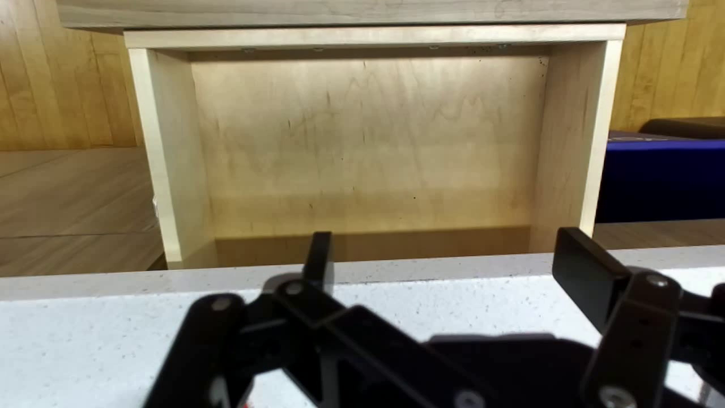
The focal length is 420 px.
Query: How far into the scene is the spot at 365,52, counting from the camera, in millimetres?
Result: 396 mm
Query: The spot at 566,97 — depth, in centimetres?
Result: 37.7 cm
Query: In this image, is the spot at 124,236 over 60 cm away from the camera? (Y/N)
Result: N
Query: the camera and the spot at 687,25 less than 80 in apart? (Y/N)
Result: Y
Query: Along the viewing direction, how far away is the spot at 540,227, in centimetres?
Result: 43.6 cm
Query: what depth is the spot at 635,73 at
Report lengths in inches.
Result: 41.9 in
